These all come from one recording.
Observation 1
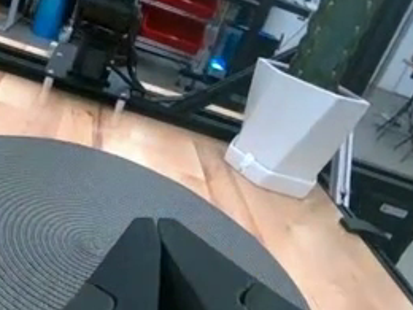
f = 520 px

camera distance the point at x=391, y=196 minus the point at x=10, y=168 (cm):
40.6
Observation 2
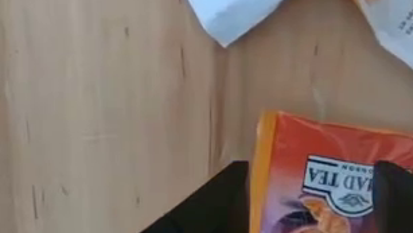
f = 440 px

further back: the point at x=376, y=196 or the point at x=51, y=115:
point at x=51, y=115
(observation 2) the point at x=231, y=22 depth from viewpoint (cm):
12.8
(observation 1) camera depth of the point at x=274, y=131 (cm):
65.9
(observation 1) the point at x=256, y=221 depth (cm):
57.8
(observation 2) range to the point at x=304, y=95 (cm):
13.3
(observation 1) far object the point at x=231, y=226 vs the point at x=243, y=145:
point at x=243, y=145
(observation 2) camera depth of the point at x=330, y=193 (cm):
13.4
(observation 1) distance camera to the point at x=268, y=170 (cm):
66.9
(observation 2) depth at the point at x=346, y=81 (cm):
13.0
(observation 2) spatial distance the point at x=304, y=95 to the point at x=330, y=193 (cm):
3.2
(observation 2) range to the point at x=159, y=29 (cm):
13.8
